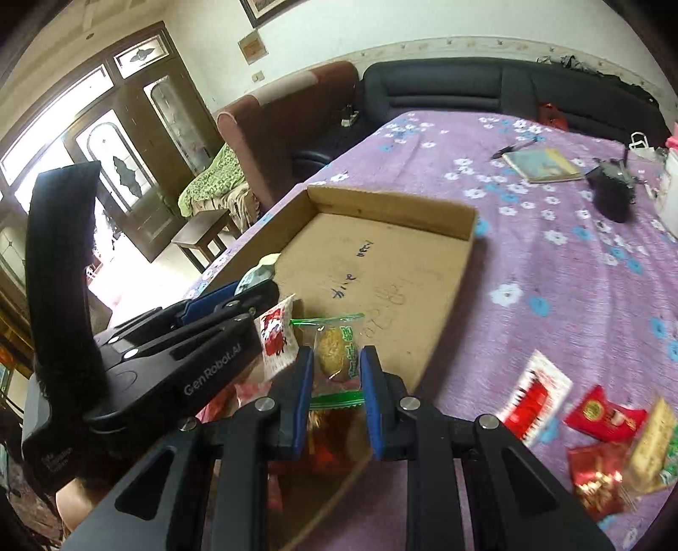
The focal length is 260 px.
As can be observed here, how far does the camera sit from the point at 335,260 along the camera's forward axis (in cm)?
25.6

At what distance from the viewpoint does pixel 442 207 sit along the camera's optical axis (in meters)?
0.213

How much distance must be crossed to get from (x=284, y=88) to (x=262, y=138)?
0.314 m

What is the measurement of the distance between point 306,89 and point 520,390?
5.051ft

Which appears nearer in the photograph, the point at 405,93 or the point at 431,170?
the point at 431,170

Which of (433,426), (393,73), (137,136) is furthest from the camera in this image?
(137,136)

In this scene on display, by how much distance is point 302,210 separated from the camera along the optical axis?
310mm

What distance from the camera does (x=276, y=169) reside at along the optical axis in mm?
1226

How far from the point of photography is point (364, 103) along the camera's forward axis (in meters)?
1.272

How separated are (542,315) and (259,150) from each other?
4.237ft

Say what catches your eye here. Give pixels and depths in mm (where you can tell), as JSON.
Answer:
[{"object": "booklet", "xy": [542, 165], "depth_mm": 252}, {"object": "clear green-edged cookie packet", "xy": [334, 349]}, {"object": "black cup", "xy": [612, 196]}, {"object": "biscuit pack", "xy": [654, 441]}]

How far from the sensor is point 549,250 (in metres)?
0.179

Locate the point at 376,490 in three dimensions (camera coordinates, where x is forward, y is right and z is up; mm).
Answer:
(122, 24, -126)

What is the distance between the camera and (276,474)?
0.133 m

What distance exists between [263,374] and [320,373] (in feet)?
0.321

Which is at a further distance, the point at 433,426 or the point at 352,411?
the point at 352,411

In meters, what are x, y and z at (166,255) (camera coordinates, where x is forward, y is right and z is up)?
(2.334, -1.819, 0.311)

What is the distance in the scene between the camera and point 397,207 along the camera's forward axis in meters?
0.248
